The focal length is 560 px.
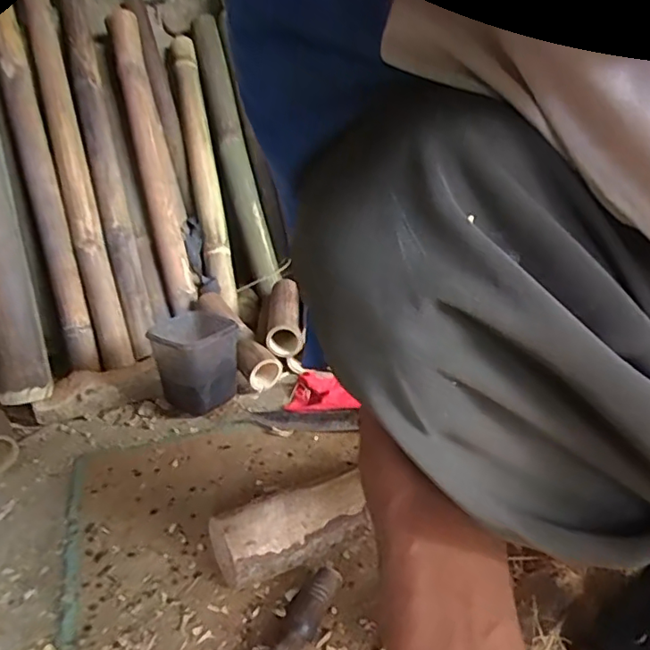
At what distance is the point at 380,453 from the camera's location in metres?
0.340

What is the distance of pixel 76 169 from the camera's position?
1026 millimetres

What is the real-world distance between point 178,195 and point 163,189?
0.048 m

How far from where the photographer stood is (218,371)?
2.752 feet

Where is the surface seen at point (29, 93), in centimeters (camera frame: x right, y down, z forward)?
(-54.9, -43.0, 104.8)

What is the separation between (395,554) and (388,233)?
179mm

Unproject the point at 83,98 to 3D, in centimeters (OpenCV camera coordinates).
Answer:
(-46.2, -43.3, 108.0)

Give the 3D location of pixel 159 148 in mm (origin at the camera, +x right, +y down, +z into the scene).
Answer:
(-322, -343, 1099)

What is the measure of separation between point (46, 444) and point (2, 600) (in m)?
0.268

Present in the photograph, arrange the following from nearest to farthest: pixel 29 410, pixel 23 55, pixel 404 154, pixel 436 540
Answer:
1. pixel 404 154
2. pixel 436 540
3. pixel 29 410
4. pixel 23 55

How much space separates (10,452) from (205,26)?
0.970 m

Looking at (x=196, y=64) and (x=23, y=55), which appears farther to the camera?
(x=196, y=64)

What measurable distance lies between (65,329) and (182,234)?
30.1 cm

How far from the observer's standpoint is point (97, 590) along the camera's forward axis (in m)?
0.542

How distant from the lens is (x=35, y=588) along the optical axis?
1.804ft

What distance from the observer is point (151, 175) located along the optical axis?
3.505ft

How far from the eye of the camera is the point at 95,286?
3.241 ft

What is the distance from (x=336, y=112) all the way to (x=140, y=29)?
1.145 metres

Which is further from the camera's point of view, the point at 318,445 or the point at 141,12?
the point at 141,12

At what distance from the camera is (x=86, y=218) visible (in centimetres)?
100.9

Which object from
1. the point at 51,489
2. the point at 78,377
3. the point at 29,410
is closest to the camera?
the point at 51,489

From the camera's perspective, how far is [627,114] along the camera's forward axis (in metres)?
0.158
